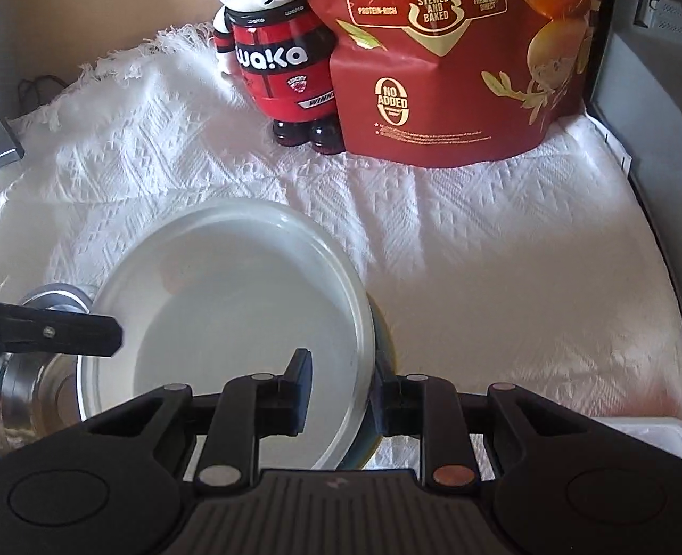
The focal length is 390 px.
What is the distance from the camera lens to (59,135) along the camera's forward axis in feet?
1.240

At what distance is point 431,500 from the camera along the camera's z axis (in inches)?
2.02

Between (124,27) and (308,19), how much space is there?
0.271m

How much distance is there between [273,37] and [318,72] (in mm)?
46

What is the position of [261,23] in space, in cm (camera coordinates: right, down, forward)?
(-5.7, -18.2, 24.0)

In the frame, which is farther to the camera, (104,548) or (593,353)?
(593,353)

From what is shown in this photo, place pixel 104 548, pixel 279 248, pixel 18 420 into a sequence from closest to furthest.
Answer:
1. pixel 104 548
2. pixel 279 248
3. pixel 18 420

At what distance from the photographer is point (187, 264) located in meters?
0.167

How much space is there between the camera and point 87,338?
12.9cm

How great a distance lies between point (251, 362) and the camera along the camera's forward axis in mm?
158

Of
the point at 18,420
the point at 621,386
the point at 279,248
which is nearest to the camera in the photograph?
the point at 279,248

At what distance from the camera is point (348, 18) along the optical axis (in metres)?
0.228

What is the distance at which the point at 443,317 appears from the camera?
0.889 ft

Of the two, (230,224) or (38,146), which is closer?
(230,224)

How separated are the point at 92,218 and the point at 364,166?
11.76 inches

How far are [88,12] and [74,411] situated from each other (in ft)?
1.426

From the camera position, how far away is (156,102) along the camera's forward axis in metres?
0.369

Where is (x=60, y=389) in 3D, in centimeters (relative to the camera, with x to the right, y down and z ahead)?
(-25.1, 10.4, 28.2)

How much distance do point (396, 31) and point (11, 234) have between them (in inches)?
17.91

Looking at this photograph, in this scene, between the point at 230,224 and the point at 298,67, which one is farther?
the point at 298,67

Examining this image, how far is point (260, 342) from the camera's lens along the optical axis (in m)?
0.158

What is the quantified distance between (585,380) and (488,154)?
0.205 metres

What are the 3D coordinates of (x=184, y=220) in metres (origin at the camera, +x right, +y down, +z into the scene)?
(-0.066, -0.024, 0.159)
